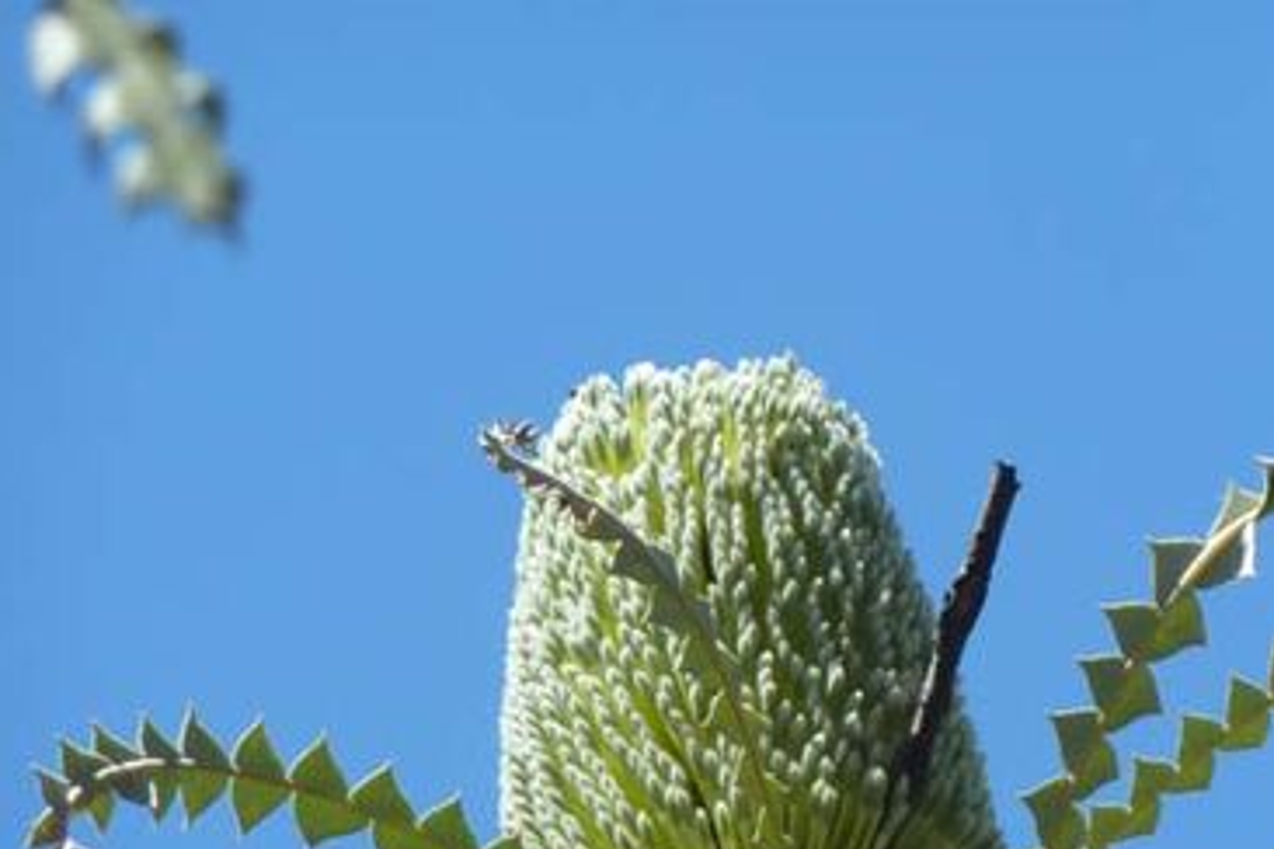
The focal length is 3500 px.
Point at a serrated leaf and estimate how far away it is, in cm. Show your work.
Location: (255, 777)
Edge pixels: (245, 833), (259, 721)
Apparent size = sqrt((259 - 245)^2 + (833 - 721)^2) = 113 px
Physical size ≈ 2.0 cm
Distance from the camera = focal length * physical size / apparent size = 3500 * 2.0 / 113 = 61.9 cm
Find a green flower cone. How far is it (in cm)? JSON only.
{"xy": [725, 715], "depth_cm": 65.3}
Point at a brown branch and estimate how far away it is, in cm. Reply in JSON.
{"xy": [927, 721], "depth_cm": 64.4}
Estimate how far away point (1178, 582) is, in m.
0.62
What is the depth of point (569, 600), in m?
0.70
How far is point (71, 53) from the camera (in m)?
0.29
